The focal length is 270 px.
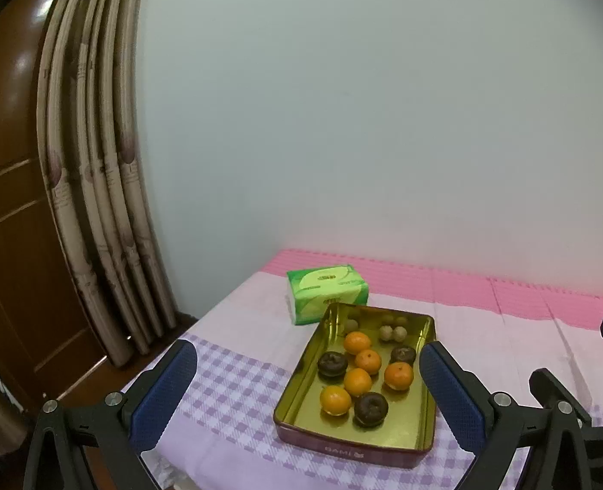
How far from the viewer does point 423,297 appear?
1.652ft

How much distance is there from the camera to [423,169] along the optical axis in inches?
21.21

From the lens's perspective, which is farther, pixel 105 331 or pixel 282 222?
pixel 105 331

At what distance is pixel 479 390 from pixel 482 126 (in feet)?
1.948

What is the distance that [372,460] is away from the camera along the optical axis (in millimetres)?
206

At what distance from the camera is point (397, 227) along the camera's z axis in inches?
24.20

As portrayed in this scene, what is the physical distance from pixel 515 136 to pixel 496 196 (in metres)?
0.154

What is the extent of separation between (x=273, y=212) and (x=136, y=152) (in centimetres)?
69.5

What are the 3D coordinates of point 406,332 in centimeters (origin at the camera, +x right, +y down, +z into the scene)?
(17.1, 14.0, 39.0)

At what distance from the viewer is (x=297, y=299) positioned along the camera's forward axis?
434 mm

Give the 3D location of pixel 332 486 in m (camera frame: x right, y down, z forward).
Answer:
(0.032, 0.252, 0.189)

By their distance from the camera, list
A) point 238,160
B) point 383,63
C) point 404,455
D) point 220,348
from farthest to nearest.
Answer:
point 238,160
point 383,63
point 220,348
point 404,455

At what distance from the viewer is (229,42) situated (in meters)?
0.590

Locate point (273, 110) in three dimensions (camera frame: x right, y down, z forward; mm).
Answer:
(-75, -356, 632)

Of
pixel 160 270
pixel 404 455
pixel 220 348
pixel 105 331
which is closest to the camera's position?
pixel 404 455

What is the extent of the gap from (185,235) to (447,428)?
100.1 centimetres

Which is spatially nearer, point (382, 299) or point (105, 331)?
point (382, 299)

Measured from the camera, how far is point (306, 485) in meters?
0.193

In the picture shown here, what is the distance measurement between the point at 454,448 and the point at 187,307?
1196 mm

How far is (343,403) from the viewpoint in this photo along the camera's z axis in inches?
10.64

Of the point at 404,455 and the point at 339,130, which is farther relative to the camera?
the point at 339,130

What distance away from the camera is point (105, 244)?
82.5 centimetres

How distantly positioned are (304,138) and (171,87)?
0.557m
